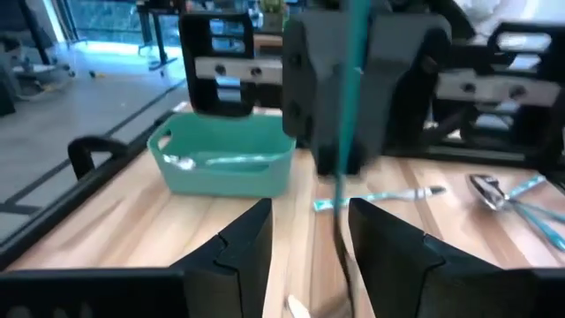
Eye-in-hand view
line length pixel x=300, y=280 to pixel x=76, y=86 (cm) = 393.0
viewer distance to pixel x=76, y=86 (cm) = 324.3
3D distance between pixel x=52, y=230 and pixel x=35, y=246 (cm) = 2.4
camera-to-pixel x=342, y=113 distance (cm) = 8.8
